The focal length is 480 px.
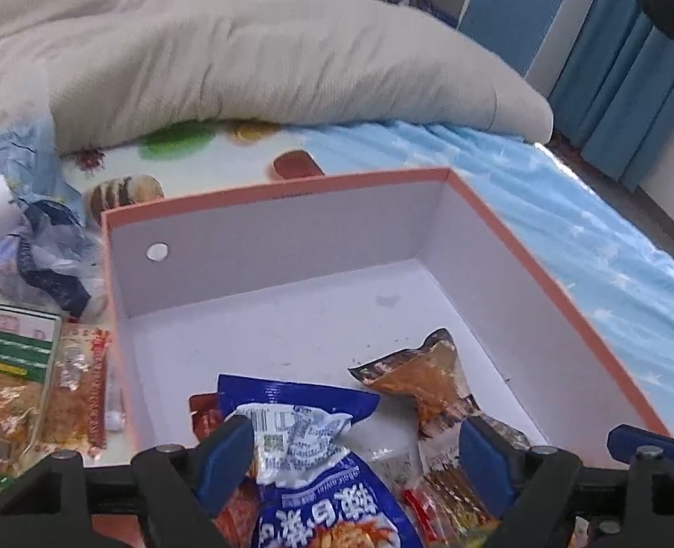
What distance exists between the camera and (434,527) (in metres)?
0.271

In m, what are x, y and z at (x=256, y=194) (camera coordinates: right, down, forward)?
(-0.062, -0.062, 0.365)

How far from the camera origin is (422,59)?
2.218 ft

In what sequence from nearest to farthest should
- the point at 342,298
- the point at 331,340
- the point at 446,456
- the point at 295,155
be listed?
the point at 446,456 < the point at 331,340 < the point at 342,298 < the point at 295,155

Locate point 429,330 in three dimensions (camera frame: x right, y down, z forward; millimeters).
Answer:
(86, 52, 441)

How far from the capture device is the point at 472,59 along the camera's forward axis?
0.729m

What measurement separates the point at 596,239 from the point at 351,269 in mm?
377

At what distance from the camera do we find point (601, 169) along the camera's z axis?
6.468 ft

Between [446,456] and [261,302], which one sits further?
[261,302]

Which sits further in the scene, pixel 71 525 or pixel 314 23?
pixel 314 23

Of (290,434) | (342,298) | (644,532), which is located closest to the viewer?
(644,532)

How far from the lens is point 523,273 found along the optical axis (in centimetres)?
36.6

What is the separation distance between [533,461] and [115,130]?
0.607m

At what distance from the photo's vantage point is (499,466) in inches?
4.04

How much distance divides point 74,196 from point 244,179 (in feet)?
0.661

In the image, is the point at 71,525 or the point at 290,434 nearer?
the point at 71,525

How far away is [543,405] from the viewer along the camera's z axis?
0.365m

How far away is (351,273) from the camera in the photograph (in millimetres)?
475

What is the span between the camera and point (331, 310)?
1.441 ft

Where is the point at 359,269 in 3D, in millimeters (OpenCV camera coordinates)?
(22, -5, 478)

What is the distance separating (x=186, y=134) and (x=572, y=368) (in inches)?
21.35

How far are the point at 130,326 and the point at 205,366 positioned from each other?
0.256ft

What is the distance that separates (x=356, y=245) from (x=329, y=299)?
0.057 metres
